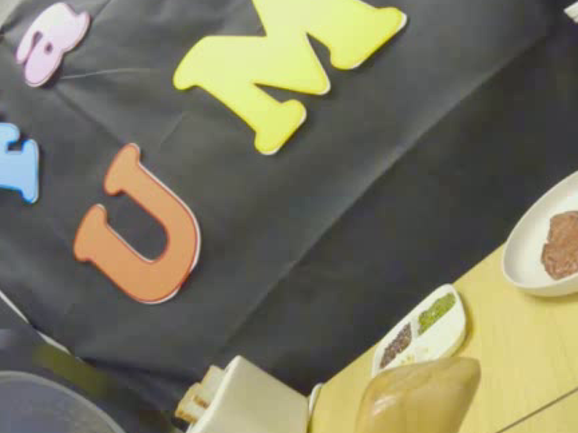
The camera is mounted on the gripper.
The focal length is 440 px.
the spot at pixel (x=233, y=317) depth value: 847 millimeters
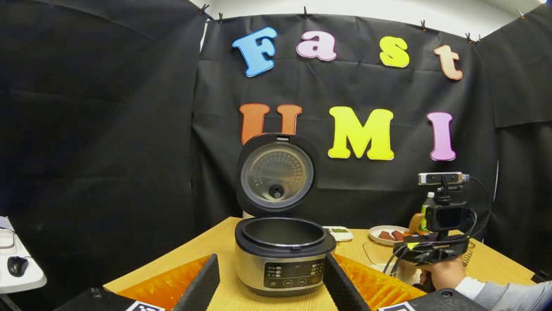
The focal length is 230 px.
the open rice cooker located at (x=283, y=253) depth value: 383 millimeters
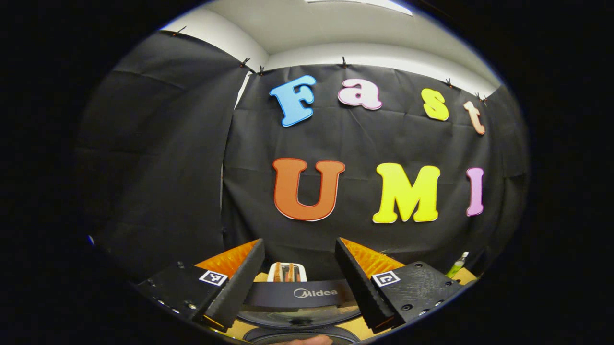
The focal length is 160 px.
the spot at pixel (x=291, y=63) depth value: 897 millimeters
